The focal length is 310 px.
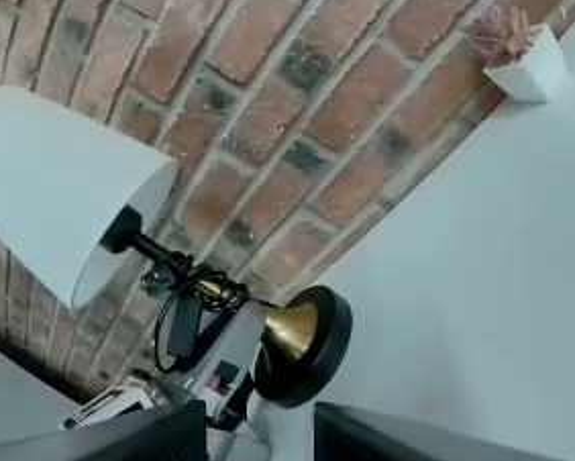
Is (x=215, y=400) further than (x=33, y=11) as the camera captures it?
No

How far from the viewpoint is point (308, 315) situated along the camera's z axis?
0.960ft

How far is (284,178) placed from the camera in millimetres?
337

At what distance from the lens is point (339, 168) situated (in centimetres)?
32.7

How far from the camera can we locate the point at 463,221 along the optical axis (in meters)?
0.24

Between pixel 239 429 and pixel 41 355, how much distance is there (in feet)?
2.27

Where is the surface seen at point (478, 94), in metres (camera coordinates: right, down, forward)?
(0.192, -0.136, 0.274)

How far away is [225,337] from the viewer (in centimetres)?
23.9

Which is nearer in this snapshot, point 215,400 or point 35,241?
point 35,241

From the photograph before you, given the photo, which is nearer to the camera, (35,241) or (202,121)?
(35,241)

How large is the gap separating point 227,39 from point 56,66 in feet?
0.69

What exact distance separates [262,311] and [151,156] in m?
0.16

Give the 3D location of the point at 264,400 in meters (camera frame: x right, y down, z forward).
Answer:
(-0.024, 0.195, 0.322)

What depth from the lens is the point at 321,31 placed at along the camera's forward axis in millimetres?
262

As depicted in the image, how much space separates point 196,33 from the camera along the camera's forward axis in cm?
26.6

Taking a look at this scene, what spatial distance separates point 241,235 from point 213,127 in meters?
0.13

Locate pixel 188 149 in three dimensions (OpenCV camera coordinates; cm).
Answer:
(-10.9, -9.1, 32.7)

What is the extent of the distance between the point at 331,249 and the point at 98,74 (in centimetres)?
34.0

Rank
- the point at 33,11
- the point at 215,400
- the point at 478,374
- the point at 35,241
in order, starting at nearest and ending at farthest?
the point at 478,374 → the point at 35,241 → the point at 215,400 → the point at 33,11

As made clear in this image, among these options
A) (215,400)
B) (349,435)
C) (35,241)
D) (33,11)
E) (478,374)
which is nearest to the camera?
(349,435)

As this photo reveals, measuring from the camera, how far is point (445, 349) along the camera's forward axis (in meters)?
0.19

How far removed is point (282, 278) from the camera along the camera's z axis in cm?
40.4

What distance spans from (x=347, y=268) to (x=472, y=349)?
0.617ft
